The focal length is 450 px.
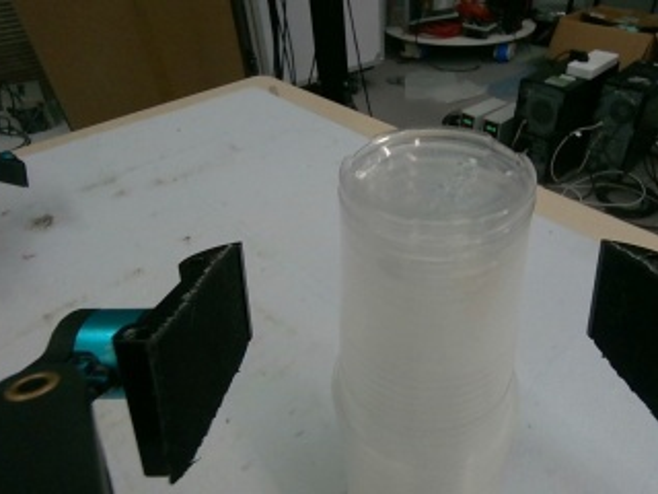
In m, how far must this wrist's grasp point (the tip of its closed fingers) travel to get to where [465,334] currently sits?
0.025

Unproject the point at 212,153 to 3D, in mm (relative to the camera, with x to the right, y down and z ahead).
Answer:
(-135, -110, 541)

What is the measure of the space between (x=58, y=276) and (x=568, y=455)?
39.5 cm

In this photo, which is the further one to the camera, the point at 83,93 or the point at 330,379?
the point at 83,93

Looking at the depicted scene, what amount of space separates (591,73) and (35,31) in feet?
6.213

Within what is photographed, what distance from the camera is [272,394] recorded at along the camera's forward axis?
28.1 cm

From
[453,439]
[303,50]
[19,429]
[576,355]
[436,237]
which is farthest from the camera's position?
[303,50]

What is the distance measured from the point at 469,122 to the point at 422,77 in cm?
90.8

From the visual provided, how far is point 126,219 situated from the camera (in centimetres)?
44.9

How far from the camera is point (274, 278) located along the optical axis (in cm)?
36.1

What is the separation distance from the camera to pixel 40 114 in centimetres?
204.5

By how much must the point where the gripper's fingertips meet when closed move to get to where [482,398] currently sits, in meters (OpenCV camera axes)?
(0.027, 0.040, 0.021)

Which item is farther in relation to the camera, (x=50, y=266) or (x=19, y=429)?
(x=50, y=266)

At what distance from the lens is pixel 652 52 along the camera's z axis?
1884 millimetres

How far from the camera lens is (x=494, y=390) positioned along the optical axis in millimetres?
134

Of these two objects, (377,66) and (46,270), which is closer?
(46,270)

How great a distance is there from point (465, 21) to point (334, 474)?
308.5 cm

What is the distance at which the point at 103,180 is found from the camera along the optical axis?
513mm

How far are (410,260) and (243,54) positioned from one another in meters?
2.179

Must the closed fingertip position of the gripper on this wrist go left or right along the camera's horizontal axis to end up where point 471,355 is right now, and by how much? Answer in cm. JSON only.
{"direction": "right", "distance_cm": 2.0}

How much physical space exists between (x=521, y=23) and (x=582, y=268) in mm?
3145

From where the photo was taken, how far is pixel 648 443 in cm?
21.9

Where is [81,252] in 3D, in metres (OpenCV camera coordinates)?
(-0.216, 0.005, 0.414)

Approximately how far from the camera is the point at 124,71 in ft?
6.025

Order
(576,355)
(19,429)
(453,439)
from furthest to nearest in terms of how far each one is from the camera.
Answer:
(576,355) > (453,439) > (19,429)

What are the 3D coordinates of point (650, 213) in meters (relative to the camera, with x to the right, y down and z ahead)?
(1.075, -0.113, 1.389)

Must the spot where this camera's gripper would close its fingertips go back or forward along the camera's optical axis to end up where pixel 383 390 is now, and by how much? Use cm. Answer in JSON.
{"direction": "forward", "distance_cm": 2.9}
